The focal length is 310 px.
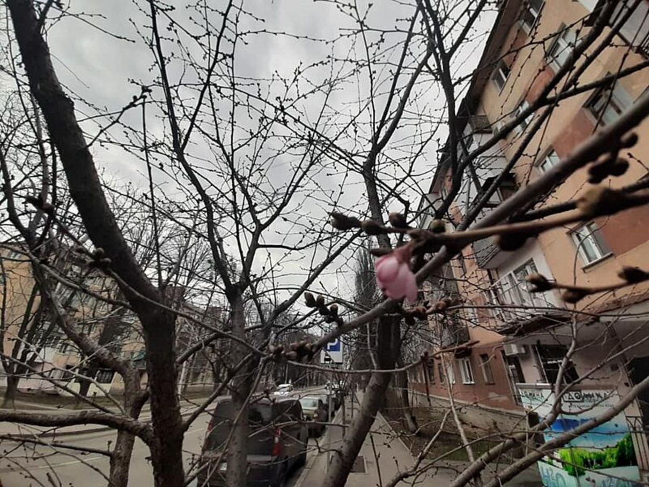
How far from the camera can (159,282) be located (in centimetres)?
251

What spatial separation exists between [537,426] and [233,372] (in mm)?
1961

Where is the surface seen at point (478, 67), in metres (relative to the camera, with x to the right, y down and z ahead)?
(1.27, -1.45, 2.55)

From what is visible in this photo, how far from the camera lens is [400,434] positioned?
8.78 feet

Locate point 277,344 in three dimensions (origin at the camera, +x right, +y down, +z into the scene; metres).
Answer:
(-0.23, 0.50, 1.54)

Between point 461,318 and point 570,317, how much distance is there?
0.88m

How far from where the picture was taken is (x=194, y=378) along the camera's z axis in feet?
65.4

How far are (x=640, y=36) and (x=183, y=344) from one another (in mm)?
9778

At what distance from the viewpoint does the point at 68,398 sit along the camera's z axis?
19.1 metres

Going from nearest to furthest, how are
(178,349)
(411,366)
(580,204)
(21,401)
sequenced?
1. (580,204)
2. (411,366)
3. (178,349)
4. (21,401)

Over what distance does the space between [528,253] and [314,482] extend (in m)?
9.45

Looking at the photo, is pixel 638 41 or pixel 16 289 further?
pixel 16 289

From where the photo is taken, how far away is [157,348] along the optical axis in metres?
1.47

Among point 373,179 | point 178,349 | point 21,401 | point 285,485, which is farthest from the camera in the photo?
point 21,401

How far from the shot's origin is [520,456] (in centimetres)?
744

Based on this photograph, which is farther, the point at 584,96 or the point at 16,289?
the point at 16,289

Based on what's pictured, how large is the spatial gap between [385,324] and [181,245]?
12.3 ft

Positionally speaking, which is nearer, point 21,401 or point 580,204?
point 580,204

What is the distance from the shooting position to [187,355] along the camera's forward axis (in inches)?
98.0

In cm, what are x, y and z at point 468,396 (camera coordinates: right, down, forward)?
(699, 743, 1502)

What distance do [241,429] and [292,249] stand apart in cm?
200

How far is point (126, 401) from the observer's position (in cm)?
255

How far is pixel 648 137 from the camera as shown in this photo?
595 cm
